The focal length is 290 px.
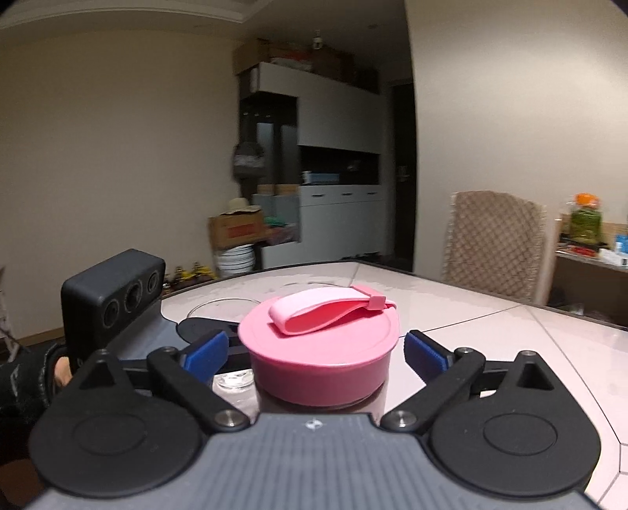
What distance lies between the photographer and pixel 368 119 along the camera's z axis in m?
2.731

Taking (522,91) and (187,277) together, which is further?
(187,277)

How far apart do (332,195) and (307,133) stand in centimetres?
59.4

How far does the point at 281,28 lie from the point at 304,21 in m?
0.221

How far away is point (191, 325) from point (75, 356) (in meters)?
0.099

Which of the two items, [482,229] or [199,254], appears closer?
[482,229]

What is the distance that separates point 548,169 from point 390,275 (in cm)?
91.8

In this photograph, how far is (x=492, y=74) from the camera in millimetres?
929

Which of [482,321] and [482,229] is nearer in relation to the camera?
[482,321]

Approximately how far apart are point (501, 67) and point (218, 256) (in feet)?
7.282

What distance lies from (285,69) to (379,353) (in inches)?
98.83

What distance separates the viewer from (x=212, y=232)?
85.98 inches

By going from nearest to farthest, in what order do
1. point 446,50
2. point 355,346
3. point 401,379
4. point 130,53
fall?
point 355,346
point 401,379
point 446,50
point 130,53

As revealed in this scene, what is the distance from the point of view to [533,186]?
94.5 cm

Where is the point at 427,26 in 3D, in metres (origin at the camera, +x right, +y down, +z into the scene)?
(0.586, -1.244, 1.059)

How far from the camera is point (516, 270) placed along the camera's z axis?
95.6cm

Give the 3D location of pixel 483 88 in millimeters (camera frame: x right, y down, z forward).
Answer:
(767, -804, 987)

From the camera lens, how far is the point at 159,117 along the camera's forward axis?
179.5cm

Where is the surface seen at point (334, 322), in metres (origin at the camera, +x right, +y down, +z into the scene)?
(0.010, 0.031, 0.154)

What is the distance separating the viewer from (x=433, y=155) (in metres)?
1.290

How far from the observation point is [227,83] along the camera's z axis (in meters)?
2.066

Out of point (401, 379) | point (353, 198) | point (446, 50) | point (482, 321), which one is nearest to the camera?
point (401, 379)

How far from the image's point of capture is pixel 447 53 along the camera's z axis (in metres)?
1.051
